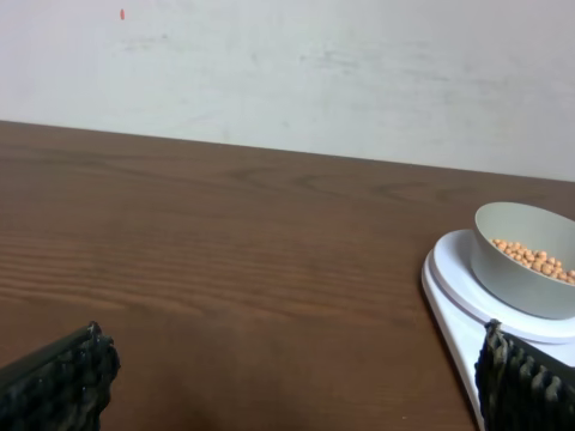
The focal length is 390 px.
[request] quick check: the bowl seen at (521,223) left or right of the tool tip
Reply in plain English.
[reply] I'd say right.
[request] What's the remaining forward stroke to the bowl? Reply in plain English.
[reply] Close to 26.3 cm.
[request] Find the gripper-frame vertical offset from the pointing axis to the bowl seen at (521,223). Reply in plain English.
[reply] The gripper should go 9.9 cm down.
